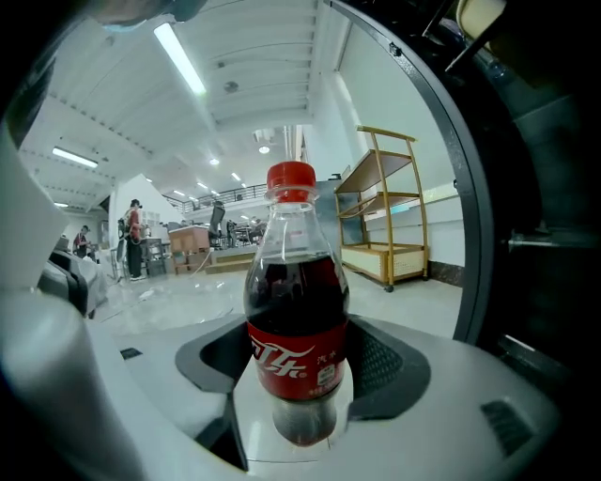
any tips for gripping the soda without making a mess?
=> Keep it upright and squeeze gently around the body, since the plastic can flex.
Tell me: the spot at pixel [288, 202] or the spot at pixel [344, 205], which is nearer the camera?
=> The spot at pixel [288, 202], I think.
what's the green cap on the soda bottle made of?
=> cap is red, not green; looks like plastic
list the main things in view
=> soda bottle, gripper jaws, wheeled shelf cart, people, ceiling lights
